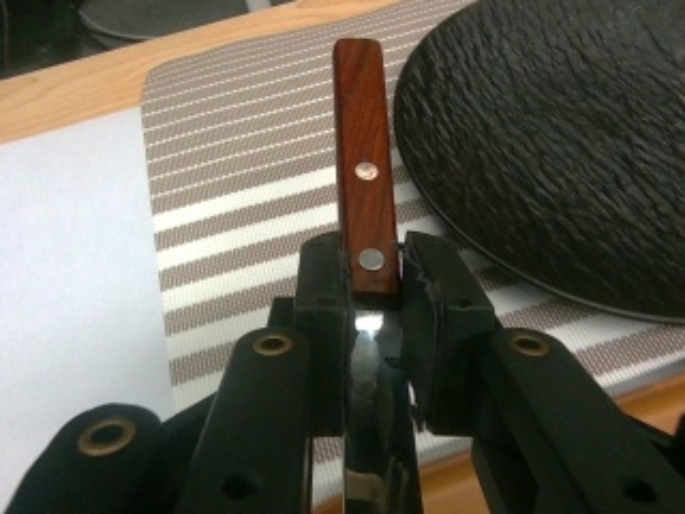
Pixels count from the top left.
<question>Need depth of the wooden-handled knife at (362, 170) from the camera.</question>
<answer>around 10.9cm</answer>
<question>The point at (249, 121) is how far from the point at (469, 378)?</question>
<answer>around 22.2cm</answer>
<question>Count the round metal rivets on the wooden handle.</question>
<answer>There are two rivets on the handle.</answer>
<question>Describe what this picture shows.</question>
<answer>A black gripper holds a metal utensil with a reddish-brown wooden handle above a striped placemat, with a textured black plate to the right and a white sheet to the left.</answer>
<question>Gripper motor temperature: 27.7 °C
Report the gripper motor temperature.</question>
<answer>27.7 °C</answer>
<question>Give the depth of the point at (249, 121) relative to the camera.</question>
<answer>around 26.3cm</answer>
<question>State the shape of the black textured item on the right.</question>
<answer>Round and flat</answer>
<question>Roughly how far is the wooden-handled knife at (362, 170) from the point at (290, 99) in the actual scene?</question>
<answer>around 17.9cm</answer>
